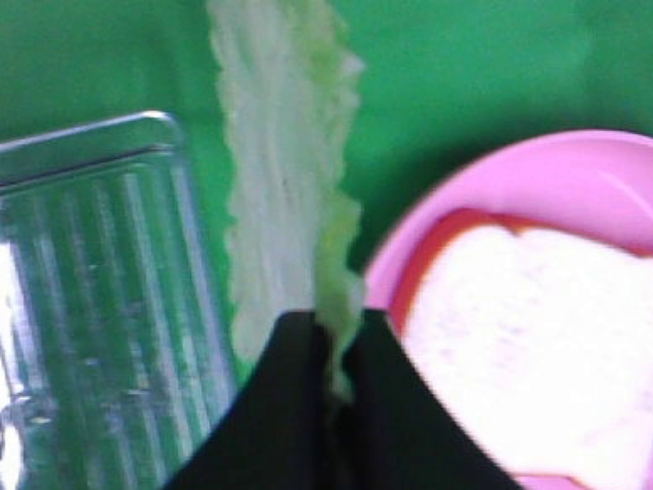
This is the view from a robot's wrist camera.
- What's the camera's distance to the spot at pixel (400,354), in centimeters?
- 10 centimeters.
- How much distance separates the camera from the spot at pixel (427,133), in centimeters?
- 34 centimeters.
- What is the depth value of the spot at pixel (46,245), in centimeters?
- 30 centimeters.
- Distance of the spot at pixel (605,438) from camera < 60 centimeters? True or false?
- True.
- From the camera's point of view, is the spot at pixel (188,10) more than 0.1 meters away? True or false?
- True.
